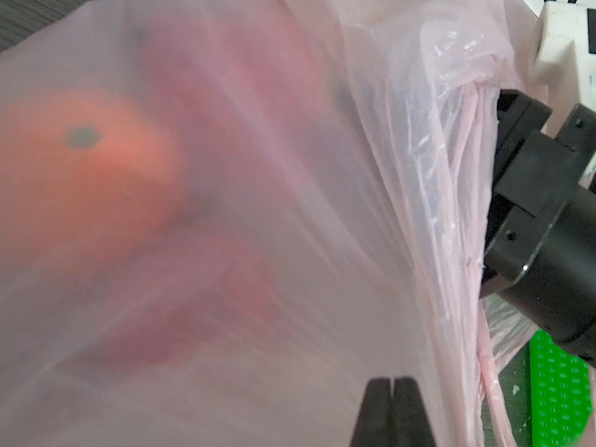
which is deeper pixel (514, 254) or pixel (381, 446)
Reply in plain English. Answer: Pixel (514, 254) sits farther back.
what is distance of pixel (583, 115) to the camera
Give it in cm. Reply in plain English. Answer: 11.5cm.
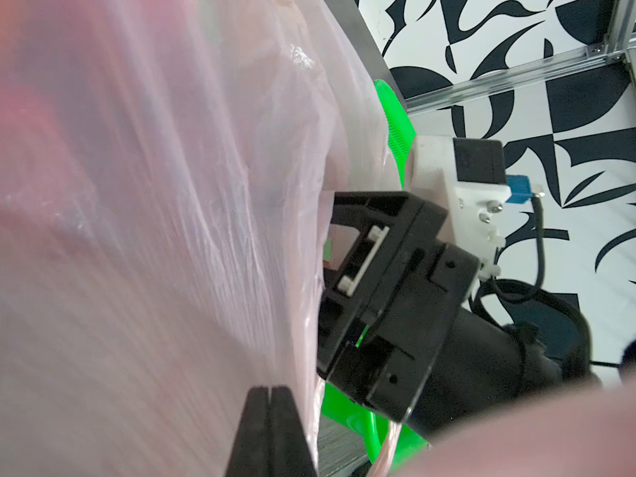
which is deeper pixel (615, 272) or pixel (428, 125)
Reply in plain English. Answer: Pixel (428, 125) sits farther back.
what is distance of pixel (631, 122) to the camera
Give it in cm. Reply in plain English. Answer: 78.2cm.
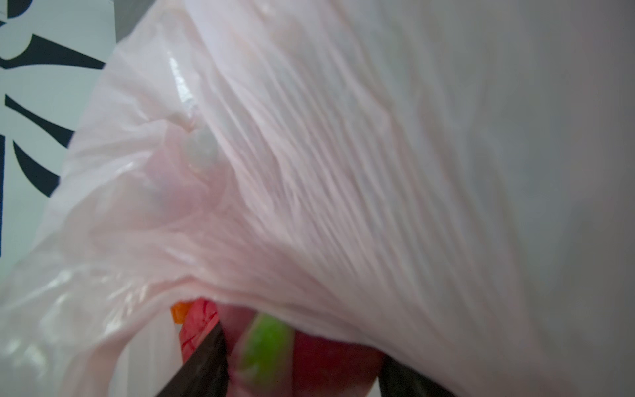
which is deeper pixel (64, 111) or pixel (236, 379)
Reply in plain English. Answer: Pixel (64, 111) sits farther back.
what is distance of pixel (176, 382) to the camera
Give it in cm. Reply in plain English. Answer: 6.2cm.
